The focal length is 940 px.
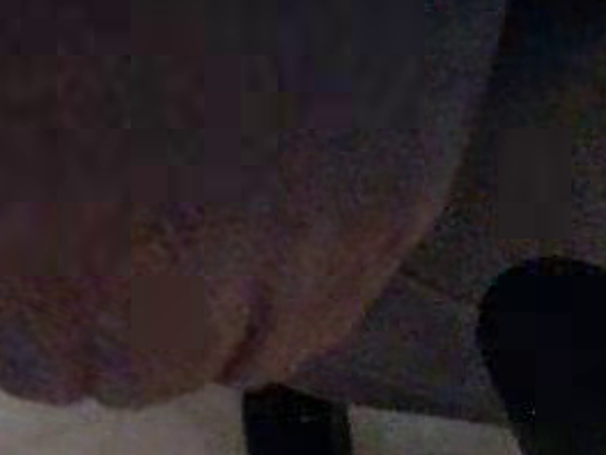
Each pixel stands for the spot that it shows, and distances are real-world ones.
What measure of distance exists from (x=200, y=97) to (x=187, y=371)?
0.158 feet

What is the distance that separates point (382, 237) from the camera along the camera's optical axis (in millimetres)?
150

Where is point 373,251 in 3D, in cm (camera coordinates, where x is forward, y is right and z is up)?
(15.2, 1.1, -0.4)

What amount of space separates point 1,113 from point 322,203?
0.050 meters

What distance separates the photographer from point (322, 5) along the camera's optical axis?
4.77 inches

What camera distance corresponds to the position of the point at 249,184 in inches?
4.84

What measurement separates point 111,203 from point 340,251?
1.64 inches

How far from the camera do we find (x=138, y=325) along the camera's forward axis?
12.8 centimetres

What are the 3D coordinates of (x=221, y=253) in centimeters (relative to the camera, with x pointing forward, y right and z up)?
(12.6, -1.1, -0.4)

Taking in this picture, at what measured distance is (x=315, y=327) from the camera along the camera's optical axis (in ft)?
0.515

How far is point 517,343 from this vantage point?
100mm

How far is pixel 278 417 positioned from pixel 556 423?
52.4cm

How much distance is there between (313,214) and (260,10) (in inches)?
1.26

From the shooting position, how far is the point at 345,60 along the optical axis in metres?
0.127

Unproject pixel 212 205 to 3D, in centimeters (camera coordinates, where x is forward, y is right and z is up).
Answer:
(12.1, -1.2, 0.3)

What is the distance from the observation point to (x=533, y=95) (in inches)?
8.25

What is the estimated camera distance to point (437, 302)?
229 mm

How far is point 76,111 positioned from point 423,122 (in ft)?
0.199
